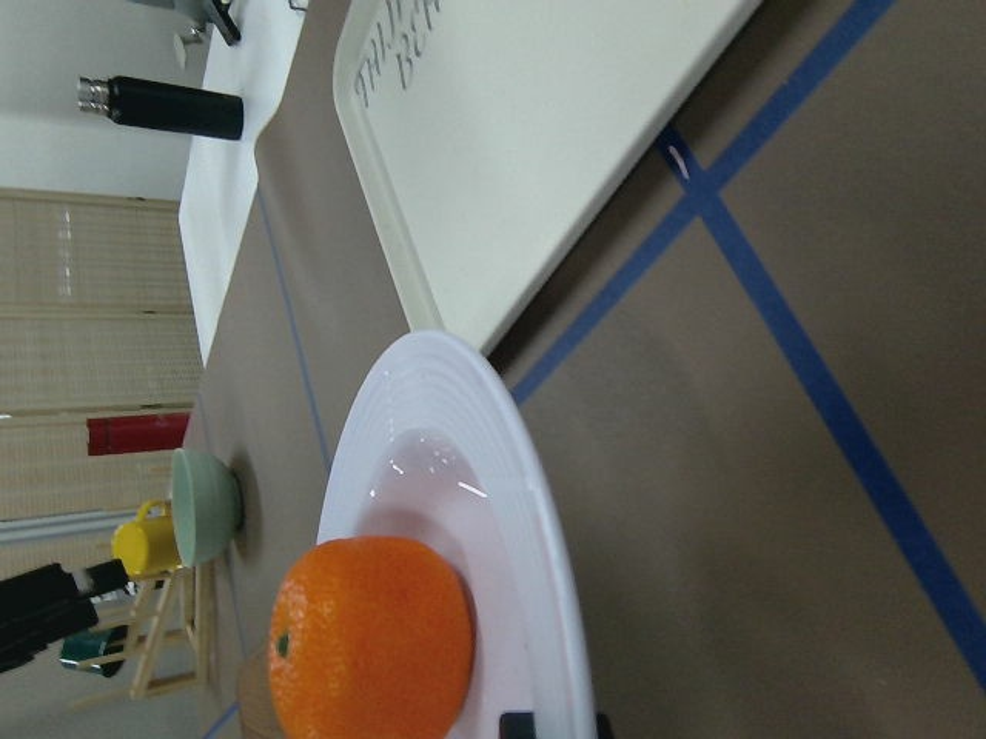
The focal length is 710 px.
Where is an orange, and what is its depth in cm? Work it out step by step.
Location: (372, 624)
Edge pixels: (270, 638), (473, 638)
Apparent span = 473 − 270 = 203 px
Real span ≈ 6.0 cm
Distance from the camera = focal length × real span ÷ apparent span = 710 × 6.0 ÷ 203 = 21.0 cm
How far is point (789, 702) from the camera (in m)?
0.23
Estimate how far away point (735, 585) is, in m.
0.24
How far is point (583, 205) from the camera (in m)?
0.28
